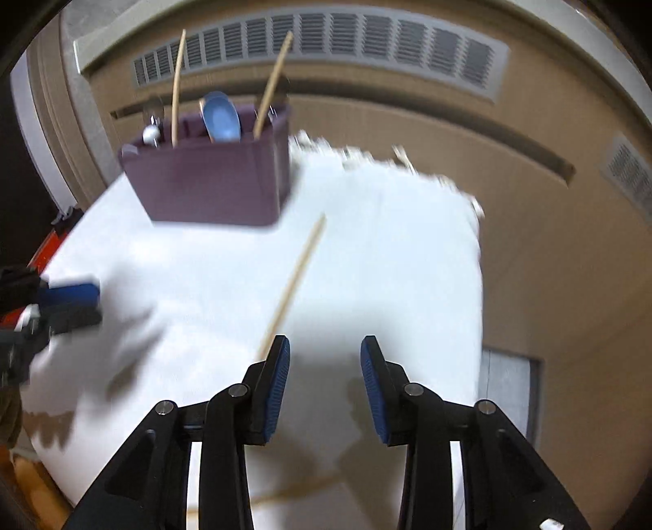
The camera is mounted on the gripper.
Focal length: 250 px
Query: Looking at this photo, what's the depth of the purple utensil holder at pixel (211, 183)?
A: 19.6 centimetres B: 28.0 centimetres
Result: A
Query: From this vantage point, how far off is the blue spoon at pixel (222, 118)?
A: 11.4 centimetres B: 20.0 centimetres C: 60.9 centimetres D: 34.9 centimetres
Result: B
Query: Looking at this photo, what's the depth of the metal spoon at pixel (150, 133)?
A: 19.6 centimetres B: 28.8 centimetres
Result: A
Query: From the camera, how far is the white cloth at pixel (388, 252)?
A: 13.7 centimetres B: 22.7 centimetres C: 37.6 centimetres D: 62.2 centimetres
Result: B
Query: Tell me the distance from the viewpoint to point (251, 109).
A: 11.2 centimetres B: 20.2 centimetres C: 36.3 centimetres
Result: B
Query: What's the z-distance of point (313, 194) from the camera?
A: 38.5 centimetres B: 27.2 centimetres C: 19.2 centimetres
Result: B
